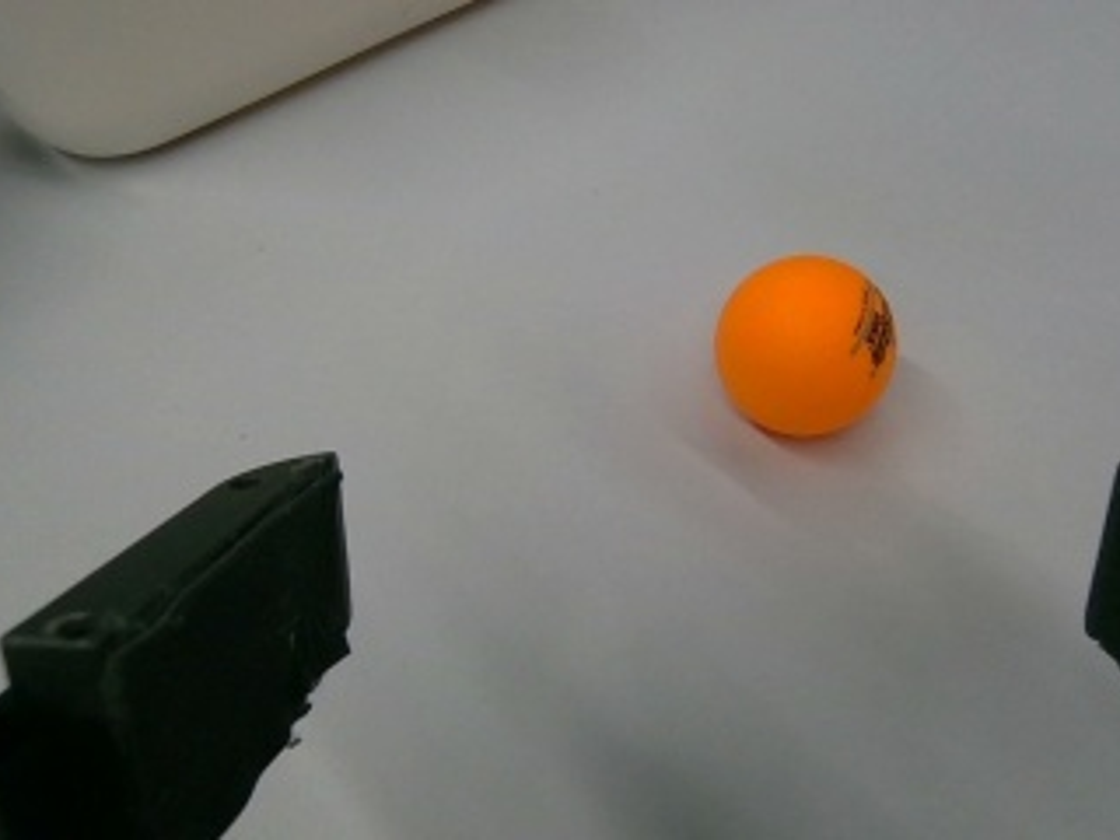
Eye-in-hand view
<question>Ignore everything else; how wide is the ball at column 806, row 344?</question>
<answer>Probably around 3.8 cm.</answer>
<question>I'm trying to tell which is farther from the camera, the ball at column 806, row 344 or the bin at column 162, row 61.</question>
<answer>Looks like the bin.</answer>
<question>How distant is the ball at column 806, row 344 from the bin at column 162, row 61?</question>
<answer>Roughly 23.1 cm in a straight line.</answer>
